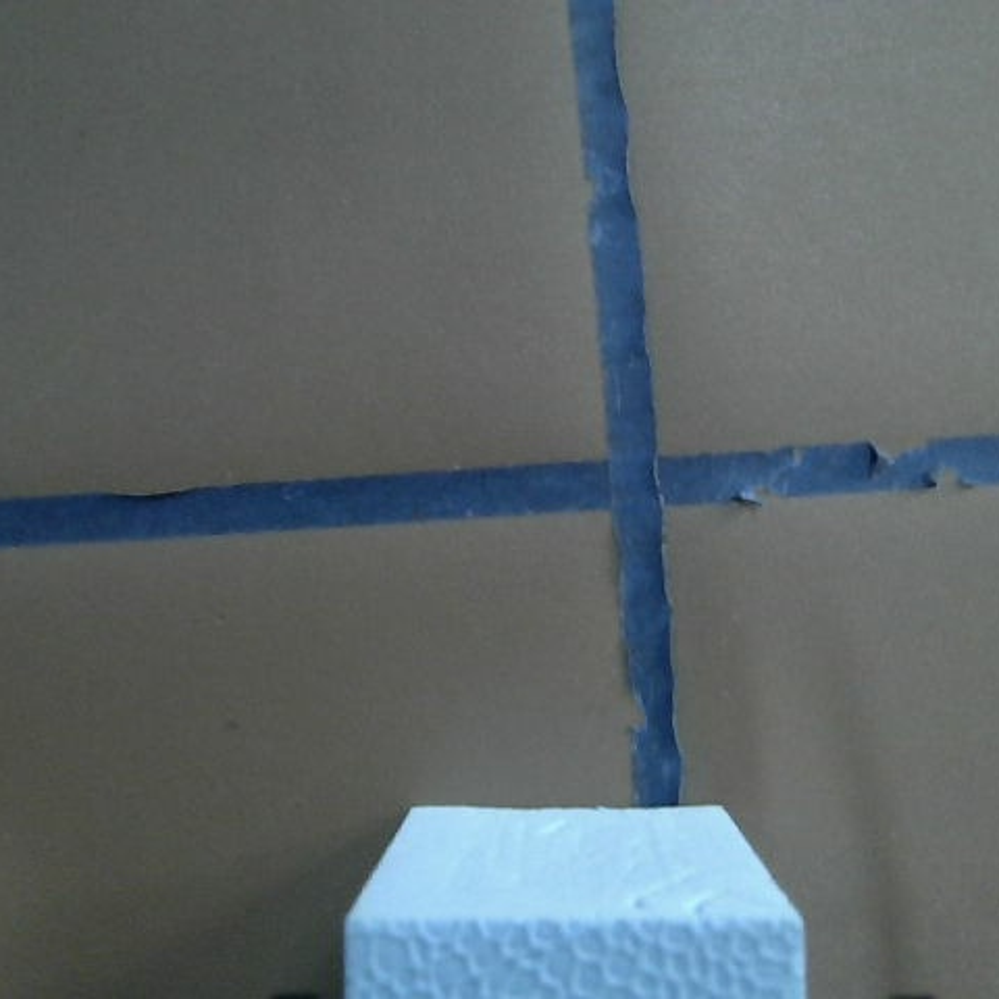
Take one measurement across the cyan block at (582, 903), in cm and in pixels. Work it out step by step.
True span ≈ 5.8 cm
Edges: (356, 903), (789, 903)
Apparent span = 789 - 356 = 433 px
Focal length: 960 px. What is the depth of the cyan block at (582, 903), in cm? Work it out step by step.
Distance = focal length * true span / apparent span = 960 * 5.8 / 433 = 12.9 cm
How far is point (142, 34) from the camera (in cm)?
19.6
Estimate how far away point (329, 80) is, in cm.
19.5
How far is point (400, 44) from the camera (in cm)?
19.5
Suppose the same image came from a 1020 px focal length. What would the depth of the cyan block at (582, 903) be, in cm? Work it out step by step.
Distance = focal length * true span / apparent span = 1020 * 5.8 / 433 = 13.7 cm
